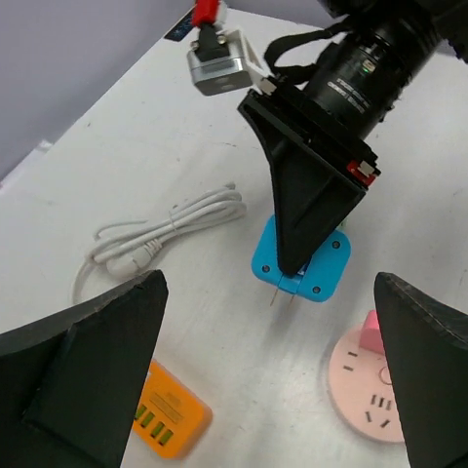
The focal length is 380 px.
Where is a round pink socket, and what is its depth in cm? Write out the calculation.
Location: (360, 380)
Edge pixels: (348, 332), (372, 439)
Size in pixels = √((372 - 348)² + (439 - 332)²) = 110 px
True size ≈ 8.7 cm
Distance from the camera = focal length · true size / size in pixels = 380 · 8.7 / 110 = 30.1 cm
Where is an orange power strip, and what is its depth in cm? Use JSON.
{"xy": [171, 419], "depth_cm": 31.3}
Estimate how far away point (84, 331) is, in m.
0.091
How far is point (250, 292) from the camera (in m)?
0.397
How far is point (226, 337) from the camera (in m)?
0.376
